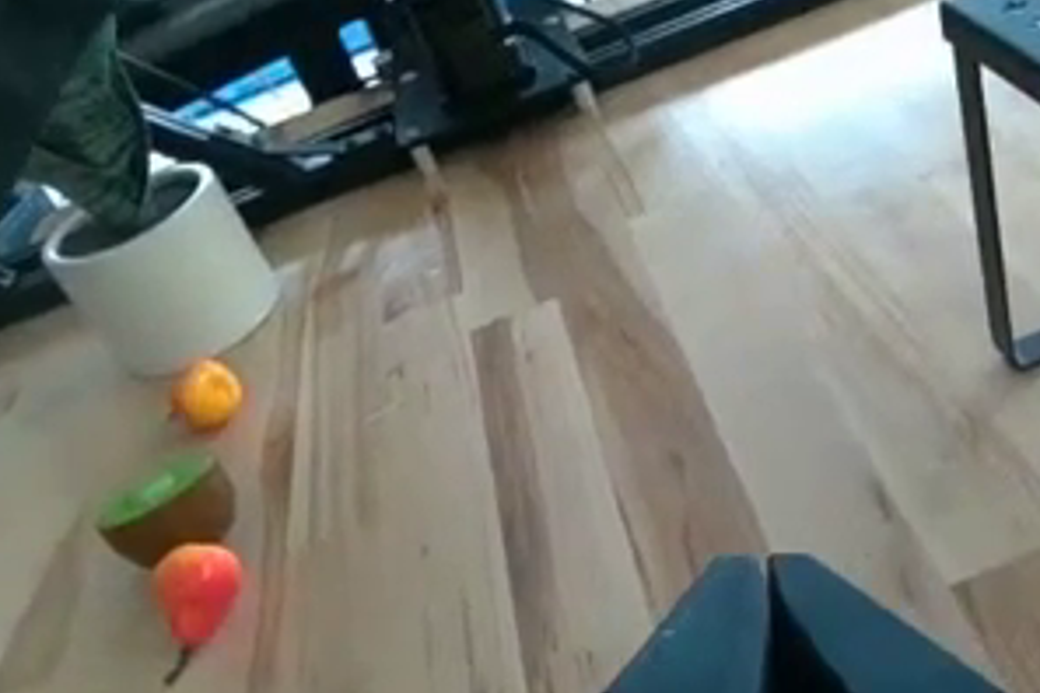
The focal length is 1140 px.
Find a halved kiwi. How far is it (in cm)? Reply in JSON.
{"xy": [169, 509], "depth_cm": 43.7}
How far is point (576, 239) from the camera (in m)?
0.580
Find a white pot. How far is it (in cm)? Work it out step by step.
Location: (169, 292)
Edge pixels: (88, 318), (244, 226)
Apparent span = sqrt((244 - 88)^2 + (318 - 226)^2) = 181 px
Physical span ≈ 9.2 cm
Depth = focal length * physical span / apparent span = 1140 * 9.2 / 181 = 57.9 cm
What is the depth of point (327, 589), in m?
0.424
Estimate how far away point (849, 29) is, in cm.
68.3
